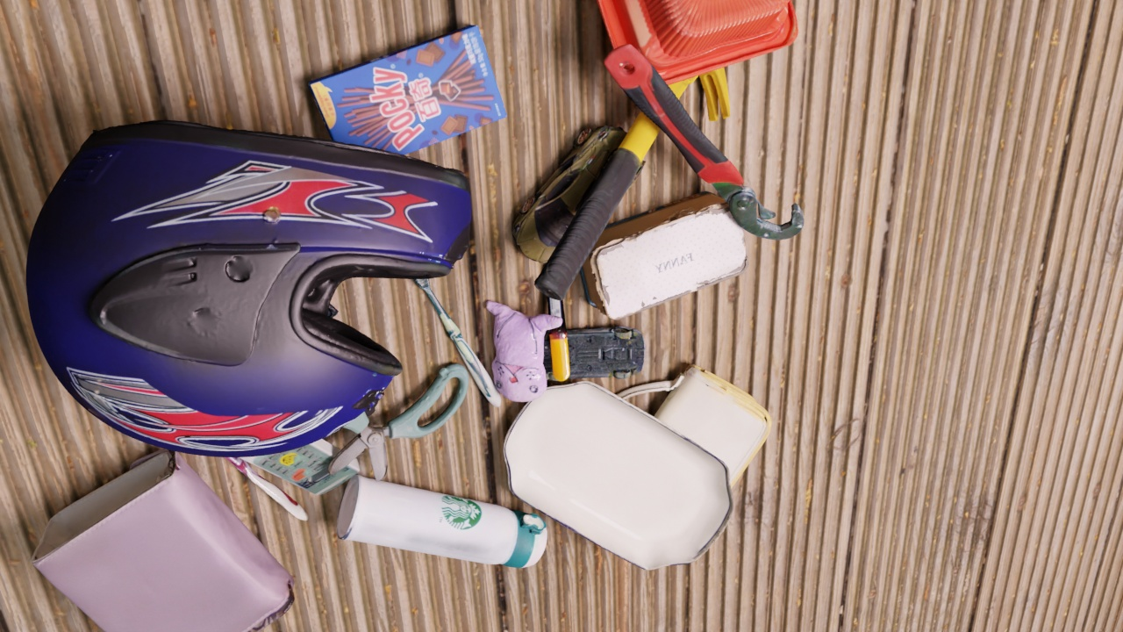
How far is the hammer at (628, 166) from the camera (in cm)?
75.9
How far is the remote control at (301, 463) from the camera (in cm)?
78.3
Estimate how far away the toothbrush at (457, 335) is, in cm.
82.3
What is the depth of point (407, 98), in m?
0.709
